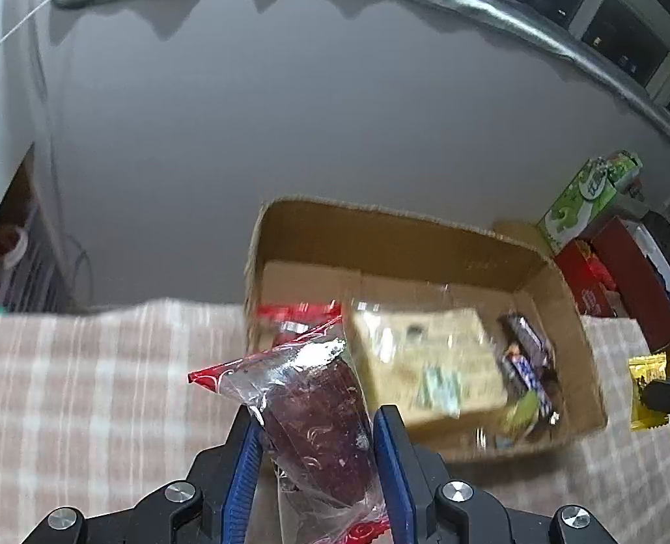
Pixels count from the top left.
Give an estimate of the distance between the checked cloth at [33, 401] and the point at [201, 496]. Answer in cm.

Estimated: 20.4 cm.

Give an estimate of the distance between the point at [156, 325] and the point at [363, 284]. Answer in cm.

Estimated: 16.1 cm.

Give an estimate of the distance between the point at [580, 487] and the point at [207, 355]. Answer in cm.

Estimated: 32.7 cm.

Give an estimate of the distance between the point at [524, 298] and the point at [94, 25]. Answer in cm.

Estimated: 63.1 cm.

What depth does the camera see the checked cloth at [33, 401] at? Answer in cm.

Approximately 19.1 cm.

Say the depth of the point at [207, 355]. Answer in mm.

The depth is 251 mm.

